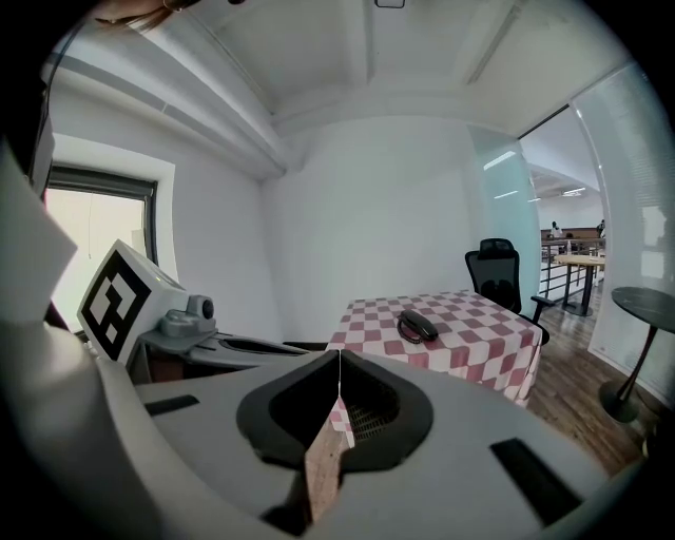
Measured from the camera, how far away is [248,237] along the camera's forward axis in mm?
1401

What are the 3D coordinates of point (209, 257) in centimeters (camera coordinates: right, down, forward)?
(-95.1, -8.7, 97.6)

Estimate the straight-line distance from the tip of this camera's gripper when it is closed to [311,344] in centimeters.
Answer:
184.1

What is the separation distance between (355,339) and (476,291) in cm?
123.1

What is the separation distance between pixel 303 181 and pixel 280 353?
1746 mm

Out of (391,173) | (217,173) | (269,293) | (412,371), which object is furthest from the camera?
(269,293)

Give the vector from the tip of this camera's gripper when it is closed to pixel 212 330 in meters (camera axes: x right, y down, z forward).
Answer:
(-0.113, 0.005, 0.015)

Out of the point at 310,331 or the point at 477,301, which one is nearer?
the point at 477,301

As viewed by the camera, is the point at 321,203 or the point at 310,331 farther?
the point at 310,331

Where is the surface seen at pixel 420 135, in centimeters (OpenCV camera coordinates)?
(84.7, -140.6, 126.8)

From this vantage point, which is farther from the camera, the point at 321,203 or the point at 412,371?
the point at 321,203

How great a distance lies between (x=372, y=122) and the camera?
1.324 meters

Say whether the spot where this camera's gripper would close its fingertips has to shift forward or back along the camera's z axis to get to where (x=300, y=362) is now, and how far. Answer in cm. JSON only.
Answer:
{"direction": "back", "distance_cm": 2.3}

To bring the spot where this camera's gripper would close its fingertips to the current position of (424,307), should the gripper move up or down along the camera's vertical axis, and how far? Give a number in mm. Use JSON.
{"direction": "down", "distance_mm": 143}

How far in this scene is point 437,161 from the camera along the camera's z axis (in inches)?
50.60

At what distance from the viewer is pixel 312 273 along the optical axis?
5.345 feet

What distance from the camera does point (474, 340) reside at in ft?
1.336

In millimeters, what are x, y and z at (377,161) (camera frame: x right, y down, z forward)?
(373, -1070, 1383)

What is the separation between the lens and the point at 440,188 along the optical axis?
1323 mm

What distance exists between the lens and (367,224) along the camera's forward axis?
58.38 inches

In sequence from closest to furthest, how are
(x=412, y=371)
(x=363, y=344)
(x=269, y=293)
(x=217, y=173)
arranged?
(x=412, y=371) < (x=363, y=344) < (x=217, y=173) < (x=269, y=293)

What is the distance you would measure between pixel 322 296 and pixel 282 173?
1401 millimetres

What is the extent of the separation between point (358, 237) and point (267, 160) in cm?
113.9

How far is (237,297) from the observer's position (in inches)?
47.89

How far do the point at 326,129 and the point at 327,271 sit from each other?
156.9cm

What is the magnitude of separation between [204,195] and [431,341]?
1.594 metres

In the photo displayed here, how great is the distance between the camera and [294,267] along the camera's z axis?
1.652 metres
